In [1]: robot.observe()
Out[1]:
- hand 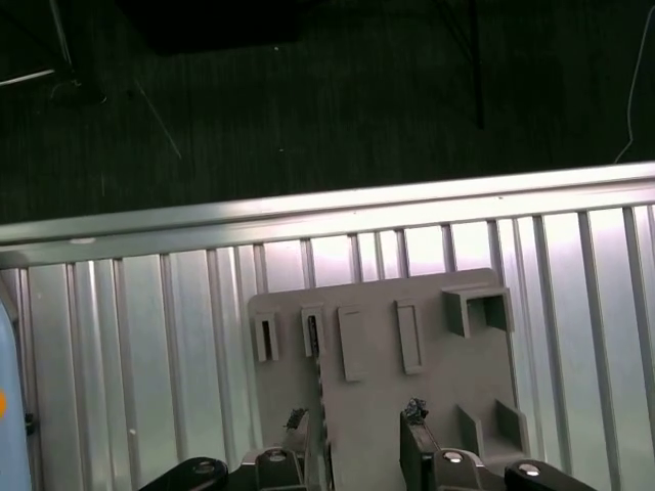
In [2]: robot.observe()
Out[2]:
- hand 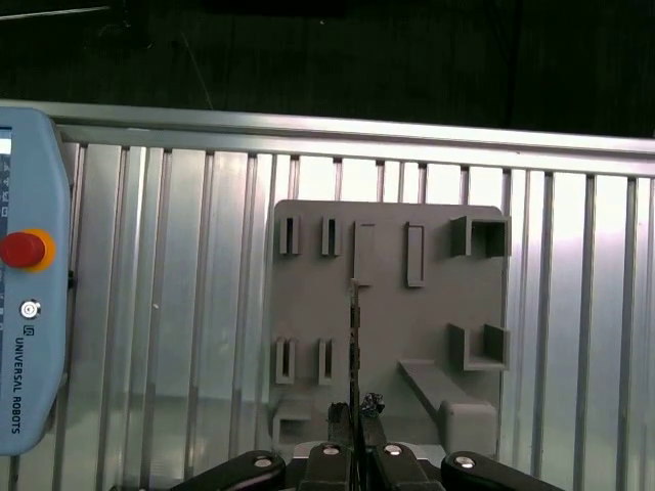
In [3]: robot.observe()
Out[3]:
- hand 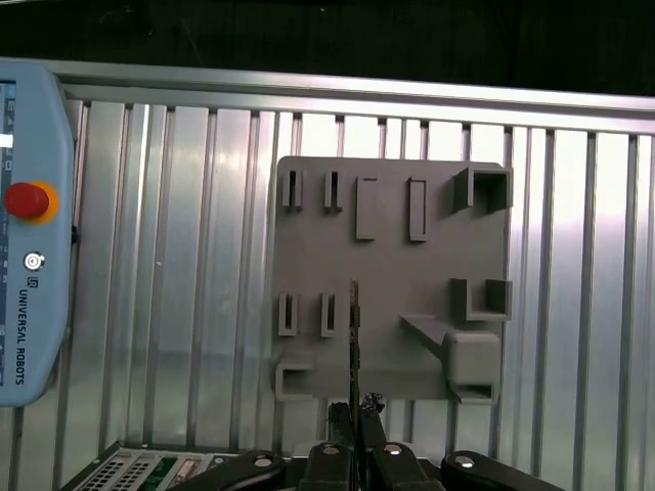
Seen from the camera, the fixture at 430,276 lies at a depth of 36.5 cm.
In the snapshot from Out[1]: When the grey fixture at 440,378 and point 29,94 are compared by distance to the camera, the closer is the grey fixture at 440,378.
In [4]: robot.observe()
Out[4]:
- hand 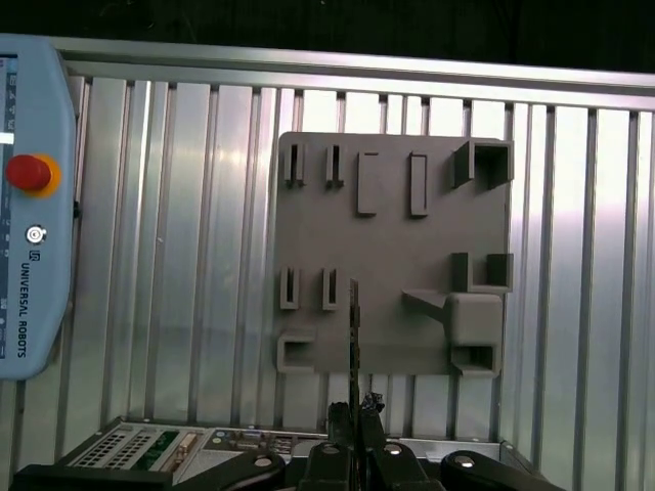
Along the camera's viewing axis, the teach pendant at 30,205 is 33.6 cm out.
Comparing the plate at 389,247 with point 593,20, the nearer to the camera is the plate at 389,247.
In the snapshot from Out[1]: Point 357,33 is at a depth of 118.8 cm.
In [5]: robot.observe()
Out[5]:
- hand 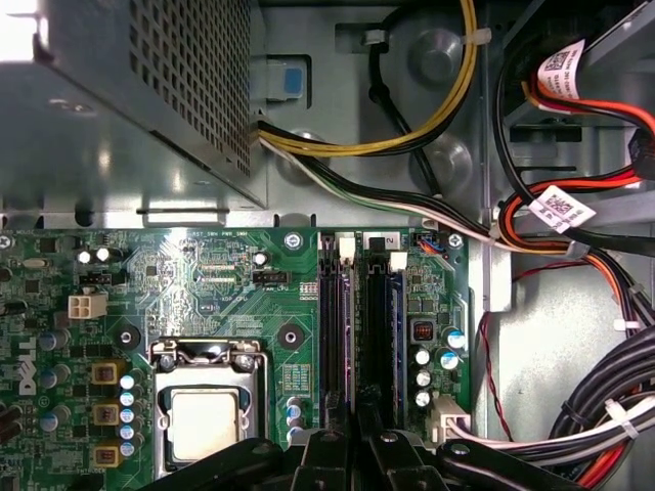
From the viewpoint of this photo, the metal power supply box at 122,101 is 5.9 cm away.
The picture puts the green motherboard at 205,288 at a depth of 18.4 cm.
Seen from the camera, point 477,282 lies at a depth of 19.1 cm.
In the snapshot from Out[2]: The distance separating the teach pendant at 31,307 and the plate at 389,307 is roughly 30.2 cm.
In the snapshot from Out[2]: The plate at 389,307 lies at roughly 36.4 cm from the camera.
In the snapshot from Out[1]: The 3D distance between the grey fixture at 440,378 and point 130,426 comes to 25.9 cm.
